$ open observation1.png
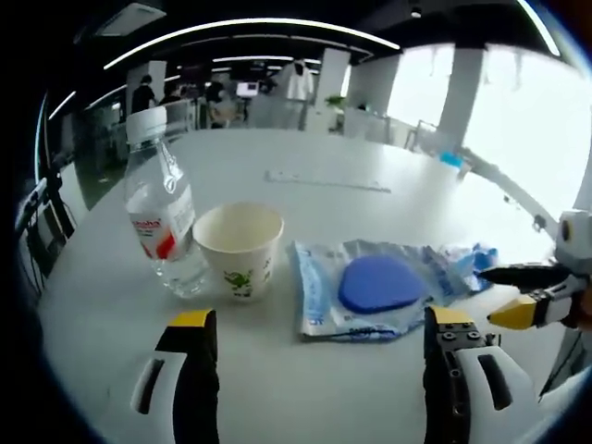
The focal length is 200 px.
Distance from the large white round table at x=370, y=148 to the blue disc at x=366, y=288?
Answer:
0.756 metres.
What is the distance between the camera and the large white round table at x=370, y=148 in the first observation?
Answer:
0.801 metres.
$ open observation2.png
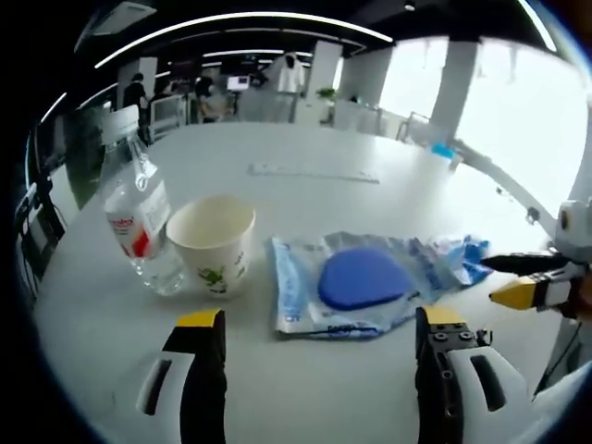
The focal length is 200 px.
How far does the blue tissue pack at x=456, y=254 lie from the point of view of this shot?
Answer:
0.228 metres.
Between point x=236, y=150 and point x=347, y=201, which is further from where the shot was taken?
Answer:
Point x=236, y=150.
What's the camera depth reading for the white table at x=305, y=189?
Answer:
0.357 metres.
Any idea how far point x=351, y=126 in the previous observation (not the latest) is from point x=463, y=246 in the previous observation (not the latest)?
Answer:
1.307 metres.
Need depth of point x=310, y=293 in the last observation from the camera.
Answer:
0.185 metres.
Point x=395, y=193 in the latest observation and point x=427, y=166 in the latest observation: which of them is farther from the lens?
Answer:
Point x=427, y=166 in the latest observation.
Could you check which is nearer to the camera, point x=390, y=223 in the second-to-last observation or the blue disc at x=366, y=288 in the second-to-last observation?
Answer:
The blue disc at x=366, y=288 in the second-to-last observation.
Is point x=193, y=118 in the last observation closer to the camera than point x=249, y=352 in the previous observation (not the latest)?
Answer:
No.
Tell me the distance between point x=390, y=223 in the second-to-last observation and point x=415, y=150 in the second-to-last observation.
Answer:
1.519 metres.
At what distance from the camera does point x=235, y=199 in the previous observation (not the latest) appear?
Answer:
0.322 metres.
